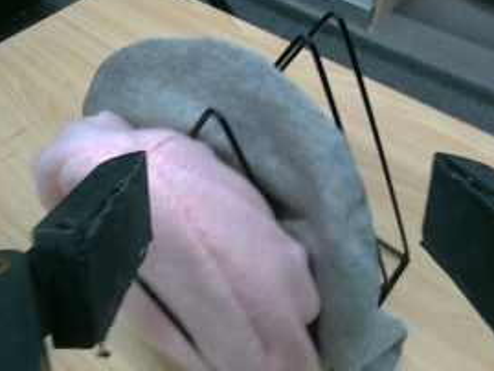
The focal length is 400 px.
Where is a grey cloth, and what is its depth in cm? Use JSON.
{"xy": [168, 78], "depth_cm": 19.7}
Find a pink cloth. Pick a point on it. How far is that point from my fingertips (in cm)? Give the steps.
Where the fingertips would meet: pixel (284, 173), depth: about 11.2 cm
Pink cloth: pixel (224, 269), depth: about 12.6 cm
Forward = object depth - fingertip depth = 12.6 - 11.2 = 1.4 cm
Right of the fingertips: about -1.8 cm
Down from the fingertips: about 3.1 cm
Straight-line distance = sqrt(forward^2 + right^2 + down^2) = sqrt(1.4^2 + (-1.8)^2 + 3.1^2) = 3.8 cm
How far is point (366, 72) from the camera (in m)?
1.313
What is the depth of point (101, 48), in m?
0.471
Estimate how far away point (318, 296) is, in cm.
17.1
